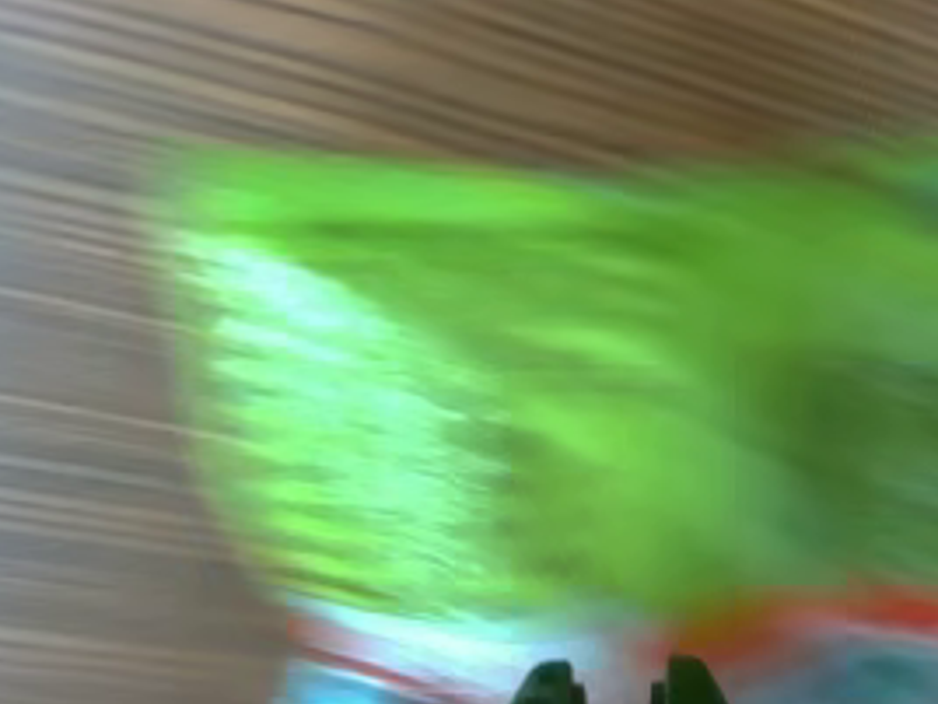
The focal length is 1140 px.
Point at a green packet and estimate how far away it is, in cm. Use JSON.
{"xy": [642, 394], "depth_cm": 14.6}
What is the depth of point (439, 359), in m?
0.140
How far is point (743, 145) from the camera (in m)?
0.173
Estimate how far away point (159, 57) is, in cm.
15.2
